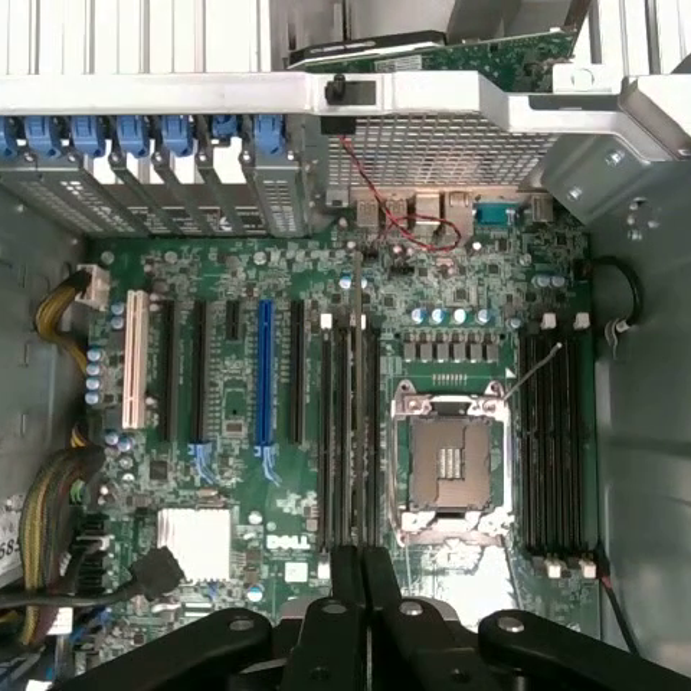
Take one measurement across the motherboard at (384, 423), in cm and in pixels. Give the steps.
Physical size ≈ 30.7 cm
Endpoints: (103, 442), (593, 410)
Size in the image = √((593 - 103)² + (442 - 410)²) = 491 px
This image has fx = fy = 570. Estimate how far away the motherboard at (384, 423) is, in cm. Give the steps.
Depth = focal length · physical size / size in the image = 570 · 30.7 / 491 = 35.6 cm
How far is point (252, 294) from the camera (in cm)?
36.6
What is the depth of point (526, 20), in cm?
36.8
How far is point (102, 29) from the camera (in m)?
0.405
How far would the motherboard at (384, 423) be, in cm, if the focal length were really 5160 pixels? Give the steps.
Depth = focal length · physical size / size in the image = 5160 · 30.7 / 491 = 322.6 cm
